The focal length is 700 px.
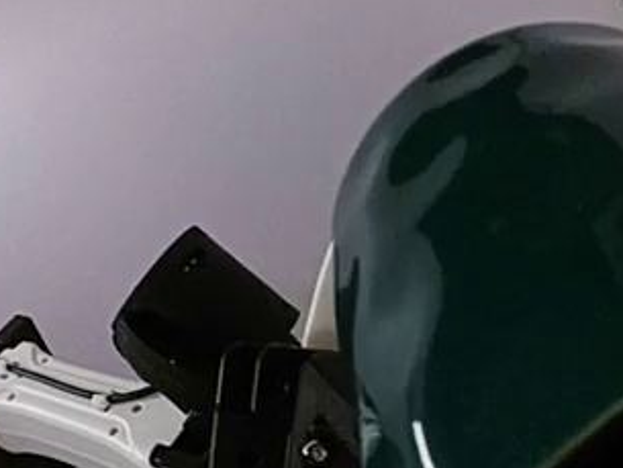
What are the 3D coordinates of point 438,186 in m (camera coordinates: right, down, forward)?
(0.015, -0.006, 0.084)

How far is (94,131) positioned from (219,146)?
0.13 m

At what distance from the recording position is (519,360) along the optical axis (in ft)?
0.19

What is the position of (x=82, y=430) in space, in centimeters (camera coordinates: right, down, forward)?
(-13.1, 10.9, 37.6)

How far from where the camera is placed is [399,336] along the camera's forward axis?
74mm

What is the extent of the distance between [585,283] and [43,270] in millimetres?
747

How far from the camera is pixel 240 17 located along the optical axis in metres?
0.71

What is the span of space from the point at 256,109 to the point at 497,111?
2.151 ft

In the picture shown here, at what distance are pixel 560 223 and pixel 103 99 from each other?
70.3 centimetres

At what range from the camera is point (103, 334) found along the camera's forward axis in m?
0.75

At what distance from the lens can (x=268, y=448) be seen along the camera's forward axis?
0.20m

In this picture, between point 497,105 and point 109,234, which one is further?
point 109,234

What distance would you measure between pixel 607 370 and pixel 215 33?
0.70 m

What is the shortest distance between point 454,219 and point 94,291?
0.71 meters

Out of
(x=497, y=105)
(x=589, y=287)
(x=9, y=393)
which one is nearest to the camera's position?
(x=589, y=287)

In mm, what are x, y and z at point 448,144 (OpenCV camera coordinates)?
(17, -12, 89)

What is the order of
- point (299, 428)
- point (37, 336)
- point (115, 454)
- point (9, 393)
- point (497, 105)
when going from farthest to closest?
point (37, 336), point (9, 393), point (115, 454), point (299, 428), point (497, 105)

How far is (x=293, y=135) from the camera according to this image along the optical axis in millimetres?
735

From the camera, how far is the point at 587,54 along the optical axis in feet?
0.29

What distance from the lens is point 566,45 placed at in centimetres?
9.4

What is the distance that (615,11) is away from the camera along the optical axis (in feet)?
2.46

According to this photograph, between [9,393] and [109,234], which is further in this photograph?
[109,234]

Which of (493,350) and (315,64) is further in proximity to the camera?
(315,64)
